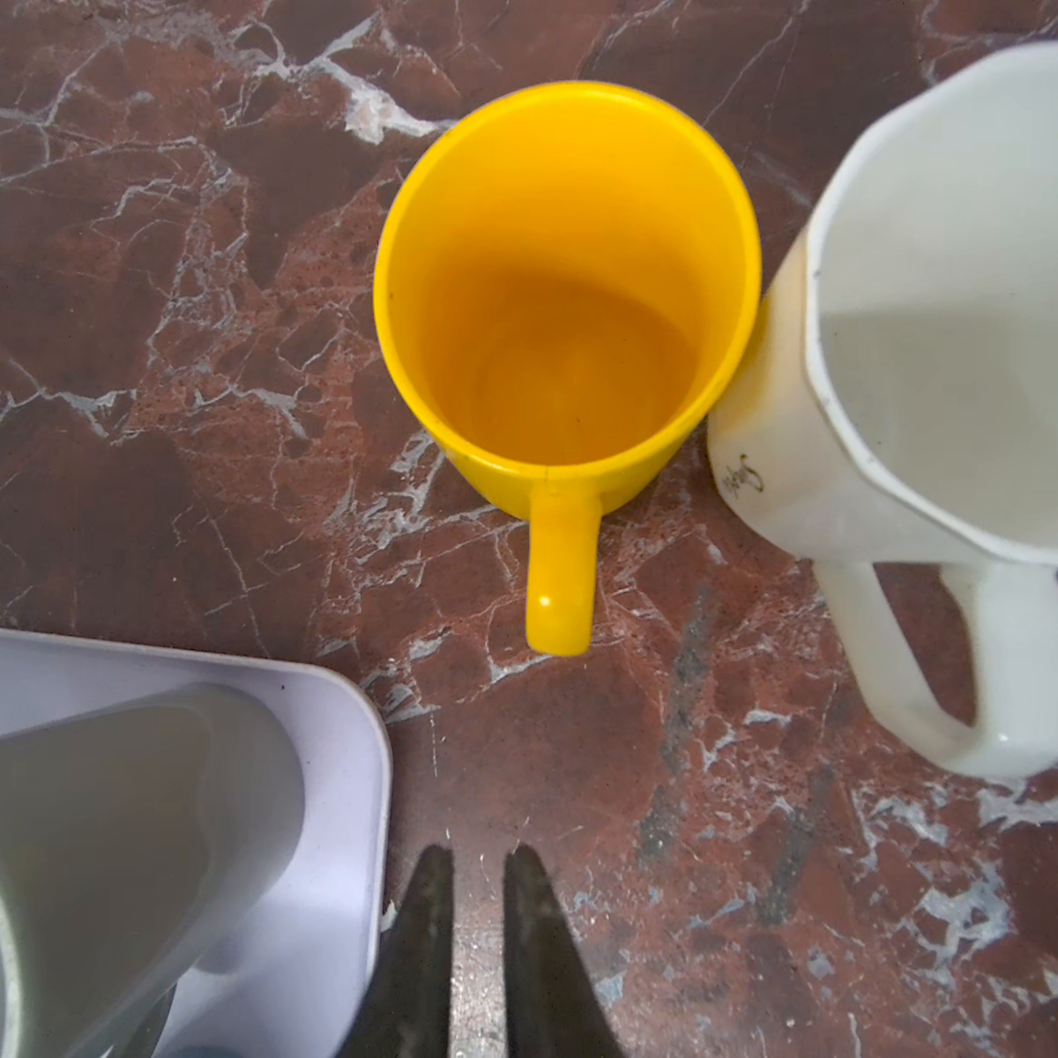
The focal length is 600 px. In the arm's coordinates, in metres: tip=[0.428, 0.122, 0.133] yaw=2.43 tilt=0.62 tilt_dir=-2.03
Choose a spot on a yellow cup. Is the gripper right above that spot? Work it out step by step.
Yellow cup: at (571, 255)
Spot straight below the gripper: (523, 731)
Offset right in the picture: about 0.021 m
Offset up in the picture: about 0.138 m
Picture right, in the arm's axes = (cos(yaw), sin(yaw)) = (cos(2.43), sin(2.43)) = (-0.757, 0.653)
Picture up, in the arm's axes = (-sin(yaw), cos(yaw)) = (-0.653, -0.757)
Move = offset right * picture right + offset up * picture up = 0.021 * (-0.757, 0.653) + 0.138 * (-0.653, -0.757) = (-0.106, -0.091) m
Goal = tip + move = (0.428, 0.122) + (-0.106, -0.091) = (0.322, 0.031) m
Distance to move = sqrt((-0.106)^2 + (-0.091)^2) = 0.140 m
Lined up (within 0.02 m)? 0.140 >= 0.02, so no
